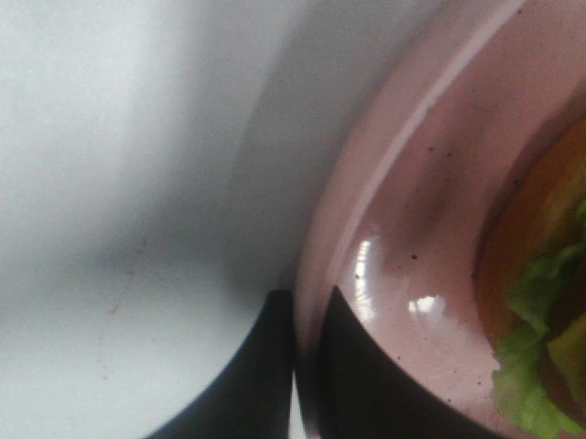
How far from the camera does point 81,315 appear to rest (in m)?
0.11

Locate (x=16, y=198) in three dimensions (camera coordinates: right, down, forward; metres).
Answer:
(-0.055, -0.001, 0.092)

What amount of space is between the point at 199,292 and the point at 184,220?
2.2 centimetres

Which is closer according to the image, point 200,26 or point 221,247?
point 200,26

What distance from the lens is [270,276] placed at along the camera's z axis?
0.12 metres

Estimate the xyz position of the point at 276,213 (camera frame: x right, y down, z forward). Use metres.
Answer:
(-0.004, 0.003, 0.112)

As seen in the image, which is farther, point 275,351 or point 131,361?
point 131,361

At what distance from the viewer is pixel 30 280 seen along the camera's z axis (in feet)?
0.33

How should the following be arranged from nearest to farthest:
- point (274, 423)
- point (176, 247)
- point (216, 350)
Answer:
point (274, 423) < point (176, 247) < point (216, 350)

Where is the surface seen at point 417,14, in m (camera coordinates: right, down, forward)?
(0.026, -0.040, 0.099)

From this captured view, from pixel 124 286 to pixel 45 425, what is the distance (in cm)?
4.9

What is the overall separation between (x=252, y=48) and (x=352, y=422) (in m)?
0.07

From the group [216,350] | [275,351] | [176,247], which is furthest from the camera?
[216,350]

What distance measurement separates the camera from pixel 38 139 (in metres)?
0.09

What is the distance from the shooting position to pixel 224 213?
0.352 ft

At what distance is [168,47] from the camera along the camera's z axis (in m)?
0.09

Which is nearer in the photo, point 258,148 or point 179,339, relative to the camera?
point 258,148

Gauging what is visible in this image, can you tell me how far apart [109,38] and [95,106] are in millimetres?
13

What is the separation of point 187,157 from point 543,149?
0.293 feet

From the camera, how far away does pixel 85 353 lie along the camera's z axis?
115 millimetres

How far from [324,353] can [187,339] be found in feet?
0.16

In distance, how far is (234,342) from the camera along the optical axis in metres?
0.13

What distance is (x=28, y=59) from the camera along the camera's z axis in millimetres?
81
